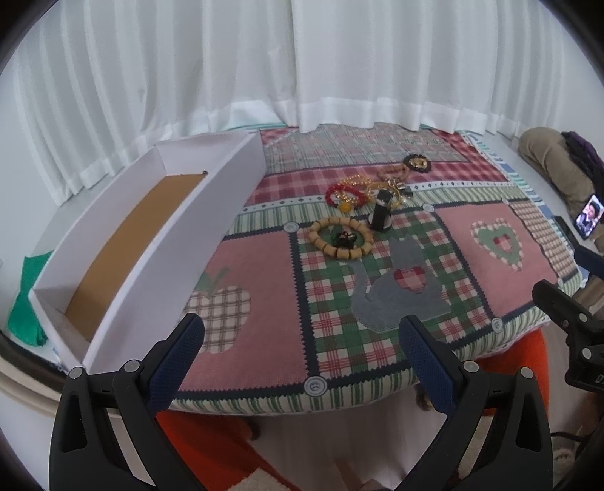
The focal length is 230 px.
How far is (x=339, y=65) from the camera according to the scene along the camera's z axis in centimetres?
49.7

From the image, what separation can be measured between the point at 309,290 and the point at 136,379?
24.1 centimetres

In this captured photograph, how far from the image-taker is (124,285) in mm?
188

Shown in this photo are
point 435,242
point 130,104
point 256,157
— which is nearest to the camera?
point 435,242

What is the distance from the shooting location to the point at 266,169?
0.470m

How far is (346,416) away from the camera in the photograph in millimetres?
629

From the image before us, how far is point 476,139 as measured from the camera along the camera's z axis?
0.585 m

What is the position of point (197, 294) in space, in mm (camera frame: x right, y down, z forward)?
(-140, 60, 293)

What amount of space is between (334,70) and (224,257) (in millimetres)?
587

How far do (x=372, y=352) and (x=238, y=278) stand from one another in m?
0.194

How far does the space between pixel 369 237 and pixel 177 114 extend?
68.1 cm

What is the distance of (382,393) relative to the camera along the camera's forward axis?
0.205 meters

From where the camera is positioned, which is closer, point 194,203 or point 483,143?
point 194,203

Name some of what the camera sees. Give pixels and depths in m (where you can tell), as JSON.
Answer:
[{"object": "black band", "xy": [381, 214]}, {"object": "patchwork cloth", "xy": [261, 298], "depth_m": 0.282}, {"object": "wooden bead bracelet", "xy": [342, 239]}, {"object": "red bead bracelet", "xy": [345, 195]}, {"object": "white box", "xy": [151, 242]}]

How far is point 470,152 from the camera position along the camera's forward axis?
1.707ft

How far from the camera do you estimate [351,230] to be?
34.8 centimetres

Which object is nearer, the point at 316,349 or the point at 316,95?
the point at 316,349

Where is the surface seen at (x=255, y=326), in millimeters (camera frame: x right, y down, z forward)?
(-52, 89, 257)
